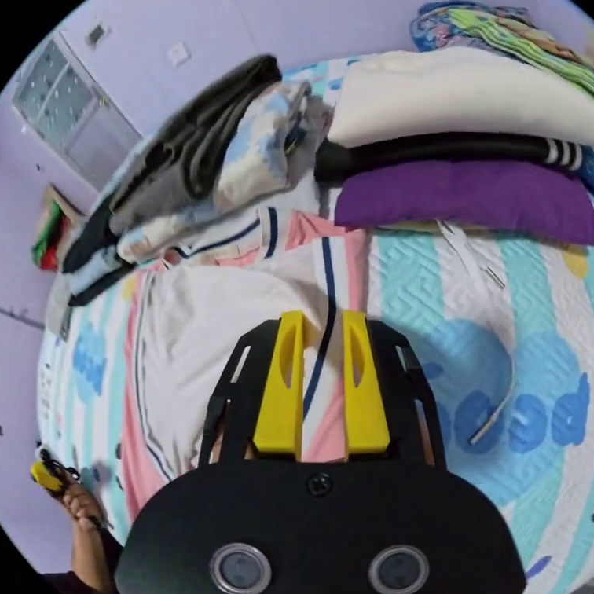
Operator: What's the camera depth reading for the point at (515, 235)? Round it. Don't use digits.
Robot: fourteen centimetres
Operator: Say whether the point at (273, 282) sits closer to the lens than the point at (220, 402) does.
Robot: no
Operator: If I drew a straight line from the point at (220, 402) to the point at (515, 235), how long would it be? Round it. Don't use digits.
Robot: twenty-six centimetres
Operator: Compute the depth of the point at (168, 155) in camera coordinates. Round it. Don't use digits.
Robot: nineteen centimetres
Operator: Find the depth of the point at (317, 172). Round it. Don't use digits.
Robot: twenty centimetres
